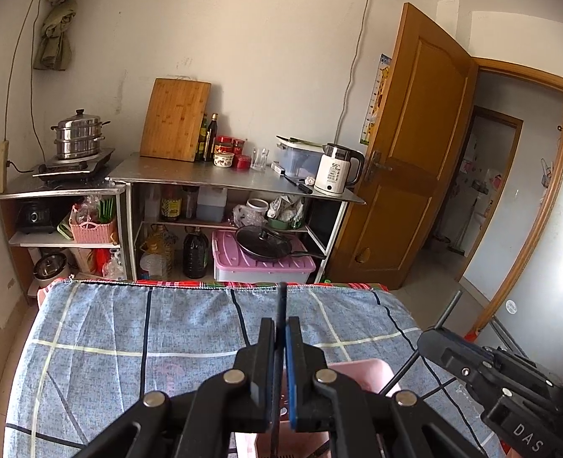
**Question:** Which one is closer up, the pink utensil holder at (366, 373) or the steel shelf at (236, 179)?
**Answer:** pink utensil holder

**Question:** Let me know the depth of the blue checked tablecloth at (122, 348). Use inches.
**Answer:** 11.9

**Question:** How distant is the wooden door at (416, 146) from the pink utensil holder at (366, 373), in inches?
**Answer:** 58.3

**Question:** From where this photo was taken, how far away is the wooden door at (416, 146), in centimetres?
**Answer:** 134.7

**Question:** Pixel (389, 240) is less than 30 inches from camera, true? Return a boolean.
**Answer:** false

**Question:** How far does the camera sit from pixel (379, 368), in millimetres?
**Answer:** 231

